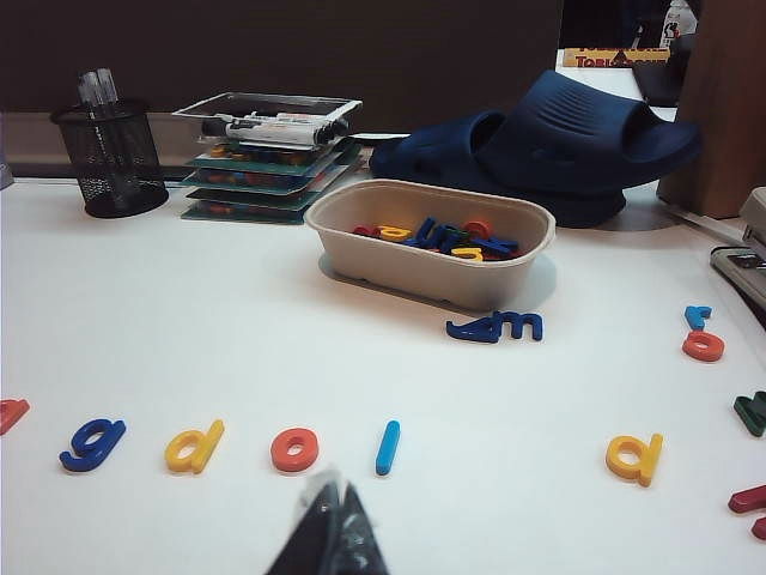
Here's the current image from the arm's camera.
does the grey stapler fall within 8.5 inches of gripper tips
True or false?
false

